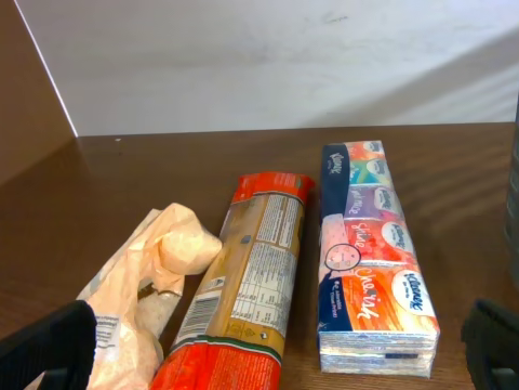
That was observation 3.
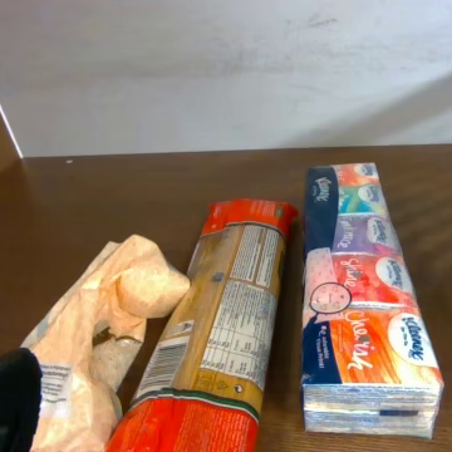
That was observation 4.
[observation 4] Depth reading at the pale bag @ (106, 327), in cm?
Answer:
~31 centimetres
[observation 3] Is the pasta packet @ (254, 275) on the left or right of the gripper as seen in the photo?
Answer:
left
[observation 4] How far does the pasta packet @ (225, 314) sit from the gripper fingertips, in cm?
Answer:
~20 centimetres
